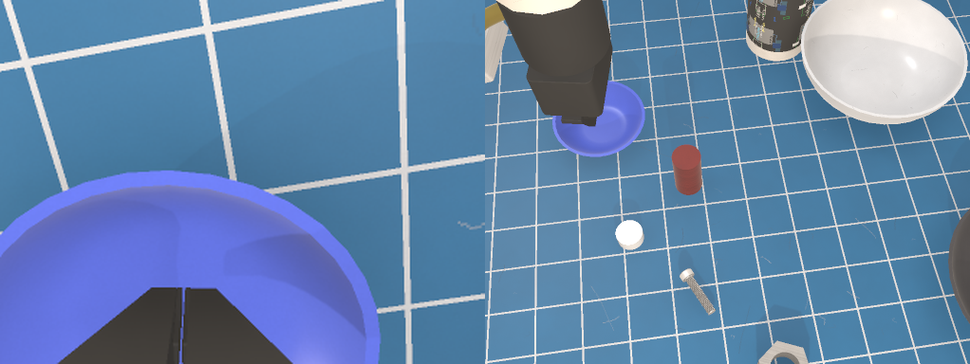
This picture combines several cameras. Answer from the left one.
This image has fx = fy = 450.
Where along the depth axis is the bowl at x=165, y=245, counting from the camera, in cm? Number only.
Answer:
11.0
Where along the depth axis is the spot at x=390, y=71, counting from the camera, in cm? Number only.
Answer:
10.1
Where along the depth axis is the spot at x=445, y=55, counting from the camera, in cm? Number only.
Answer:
10.1
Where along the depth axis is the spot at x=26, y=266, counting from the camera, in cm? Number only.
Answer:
9.9
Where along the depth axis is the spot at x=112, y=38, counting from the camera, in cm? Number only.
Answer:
9.2
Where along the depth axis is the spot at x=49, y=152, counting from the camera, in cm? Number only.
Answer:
10.2
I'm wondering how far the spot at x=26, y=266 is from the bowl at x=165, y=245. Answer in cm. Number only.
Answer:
3.2
